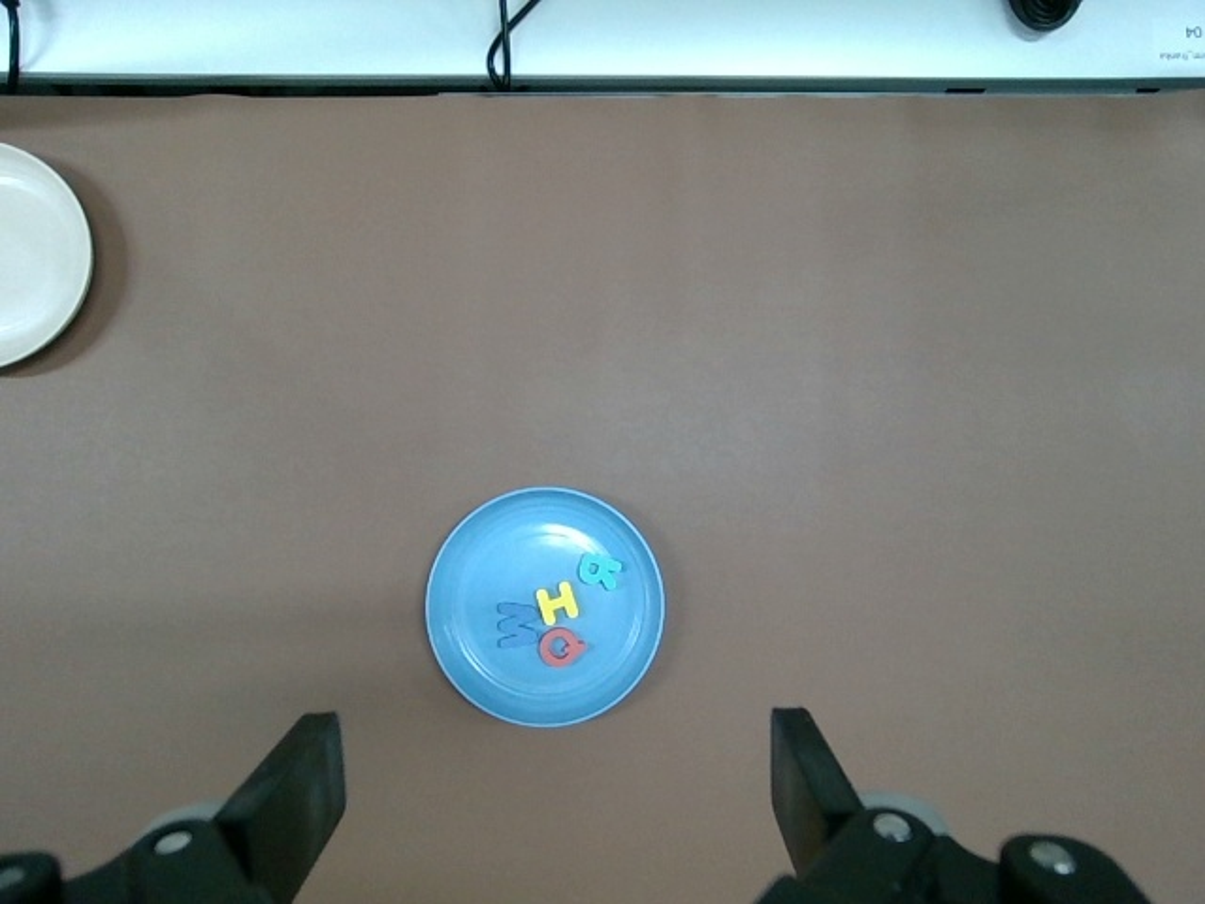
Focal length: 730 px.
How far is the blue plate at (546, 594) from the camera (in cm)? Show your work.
Physical size ≈ 19.7 cm
Opposite edges: (545, 488), (545, 726)
Apparent size = 726 - 488 = 238 px
Depth = focal length * physical size / apparent size = 730 * 19.7 / 238 = 60.4 cm
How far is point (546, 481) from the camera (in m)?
0.634
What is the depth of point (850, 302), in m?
0.653
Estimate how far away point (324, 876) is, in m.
0.609
